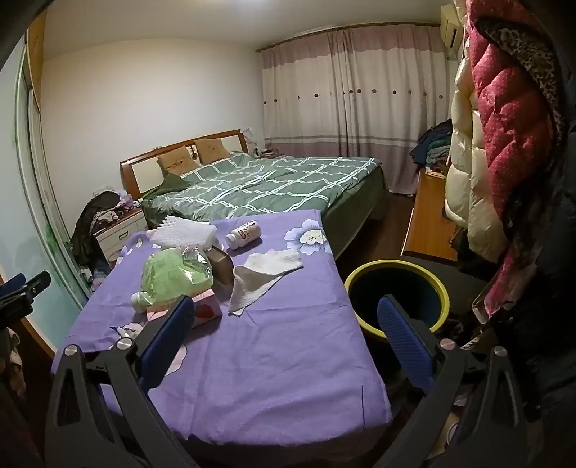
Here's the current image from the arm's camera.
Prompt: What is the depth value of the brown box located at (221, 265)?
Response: 38.3cm

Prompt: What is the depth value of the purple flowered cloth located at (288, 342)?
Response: 28.6cm

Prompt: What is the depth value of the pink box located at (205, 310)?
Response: 32.2cm

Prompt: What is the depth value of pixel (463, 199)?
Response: 37.2cm

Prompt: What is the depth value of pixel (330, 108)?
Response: 278.9cm

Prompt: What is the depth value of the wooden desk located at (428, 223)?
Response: 86.3cm

